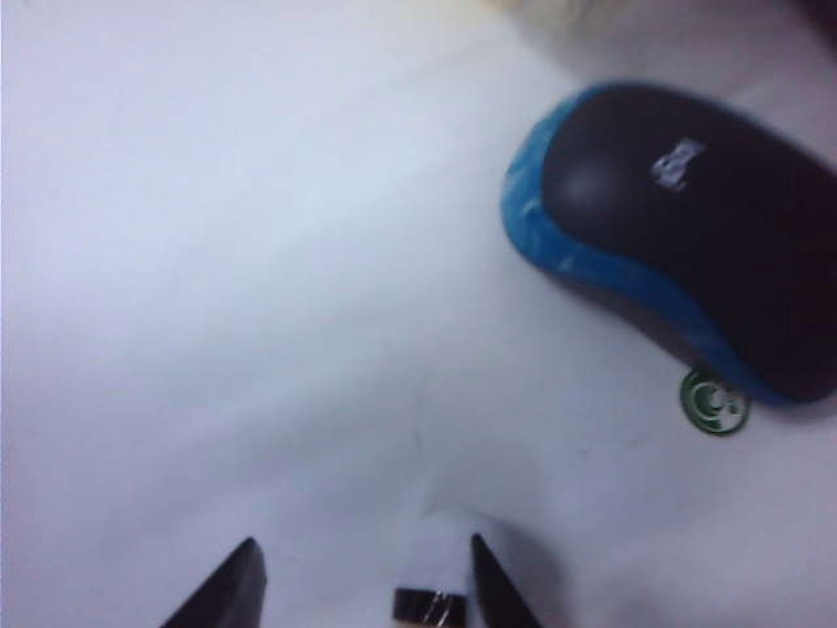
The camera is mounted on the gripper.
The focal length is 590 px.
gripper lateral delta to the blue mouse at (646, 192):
right 5 centimeters
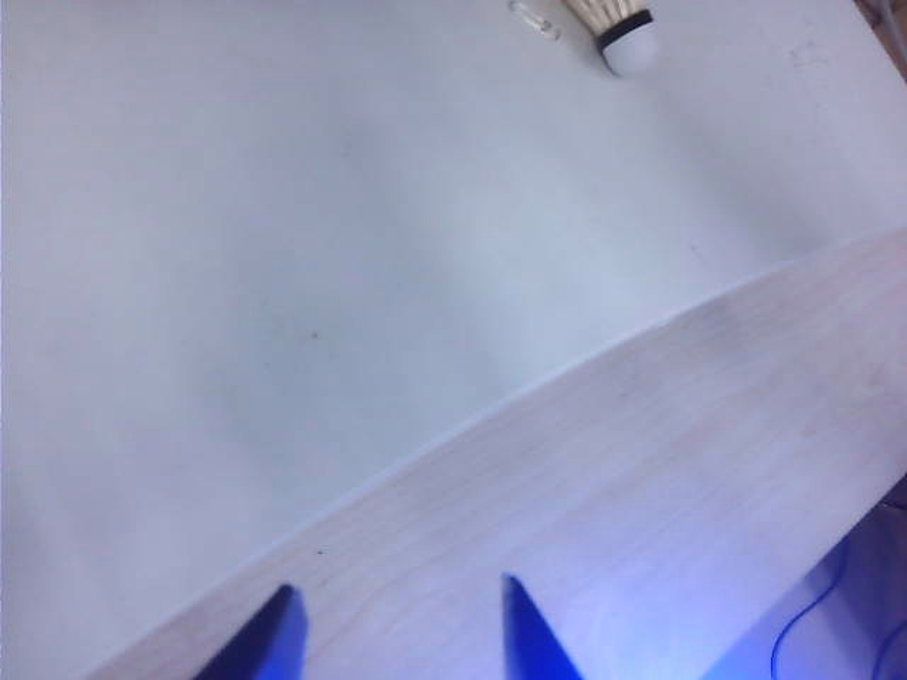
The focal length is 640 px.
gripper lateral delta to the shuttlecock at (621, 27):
right 8 centimeters
